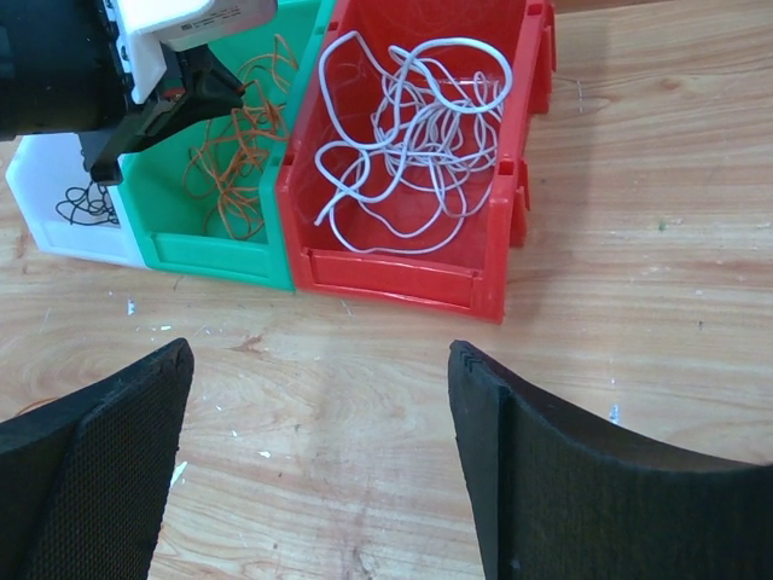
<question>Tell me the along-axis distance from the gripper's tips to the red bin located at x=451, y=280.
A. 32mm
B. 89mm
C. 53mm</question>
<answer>B</answer>
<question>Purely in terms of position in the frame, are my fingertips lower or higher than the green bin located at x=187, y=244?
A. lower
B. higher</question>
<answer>A</answer>
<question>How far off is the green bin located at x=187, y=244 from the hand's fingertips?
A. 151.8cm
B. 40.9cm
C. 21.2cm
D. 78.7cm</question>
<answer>C</answer>
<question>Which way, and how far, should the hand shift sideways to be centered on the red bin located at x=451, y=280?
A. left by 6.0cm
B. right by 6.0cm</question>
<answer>B</answer>
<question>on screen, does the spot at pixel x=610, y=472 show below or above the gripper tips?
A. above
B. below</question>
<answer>B</answer>
